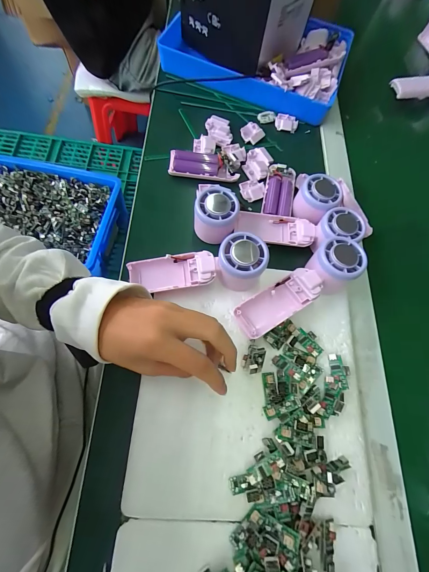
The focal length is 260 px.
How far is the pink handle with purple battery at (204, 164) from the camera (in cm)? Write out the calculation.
Edge pixels: (168, 166), (239, 174)
True span ≈ 10.9 cm
Apparent span = √((239 − 168)² + (174 − 166)²) = 71 px
Depth = focal length × true span ÷ apparent span = 260 × 10.9 ÷ 71 = 39.9 cm
